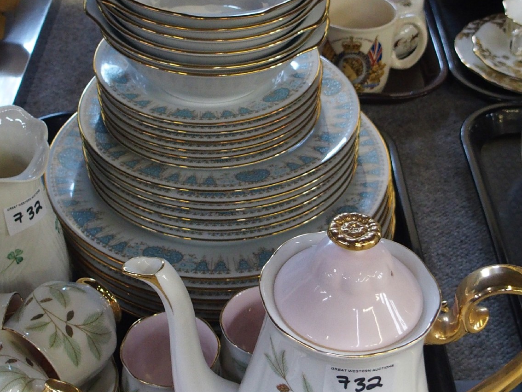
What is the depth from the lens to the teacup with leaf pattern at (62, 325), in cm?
57.1
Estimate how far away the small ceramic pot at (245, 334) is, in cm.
57.7
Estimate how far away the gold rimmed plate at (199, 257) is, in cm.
67.5
